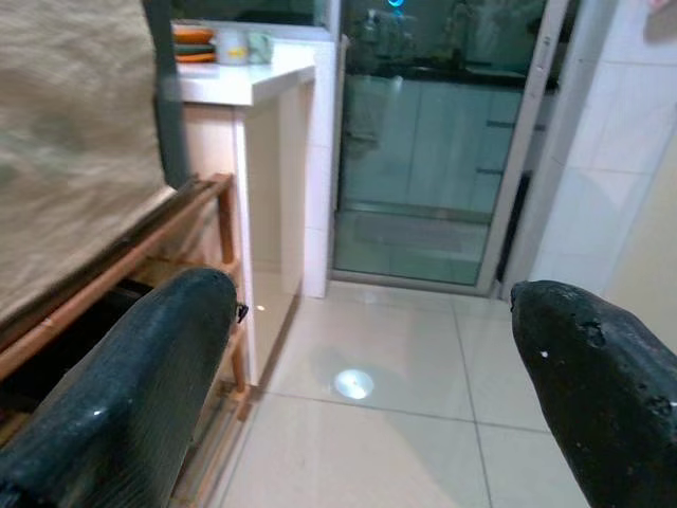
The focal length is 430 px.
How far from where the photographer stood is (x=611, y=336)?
6.9cm

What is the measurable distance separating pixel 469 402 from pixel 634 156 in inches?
29.61

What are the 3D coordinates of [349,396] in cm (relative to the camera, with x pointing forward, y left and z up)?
(105.6, -2.7, -36.0)

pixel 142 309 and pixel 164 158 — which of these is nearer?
pixel 142 309

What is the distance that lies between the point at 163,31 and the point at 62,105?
21.5 cm

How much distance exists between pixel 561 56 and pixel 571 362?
1326 mm

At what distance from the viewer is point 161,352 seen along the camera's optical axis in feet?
0.218

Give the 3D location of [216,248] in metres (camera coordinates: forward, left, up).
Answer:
(0.825, 0.234, 0.003)

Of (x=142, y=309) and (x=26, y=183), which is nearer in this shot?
(x=142, y=309)

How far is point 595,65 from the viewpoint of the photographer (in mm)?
1043

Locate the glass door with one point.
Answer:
(423, 138)

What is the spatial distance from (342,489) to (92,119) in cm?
80.2

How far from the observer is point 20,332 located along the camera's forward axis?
0.381 m

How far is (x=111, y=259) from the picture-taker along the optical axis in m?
0.494

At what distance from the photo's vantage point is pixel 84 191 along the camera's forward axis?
1.434 ft

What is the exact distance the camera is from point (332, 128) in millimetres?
1179

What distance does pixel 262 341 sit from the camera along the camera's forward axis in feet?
3.307

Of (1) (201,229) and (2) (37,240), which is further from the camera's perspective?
(1) (201,229)
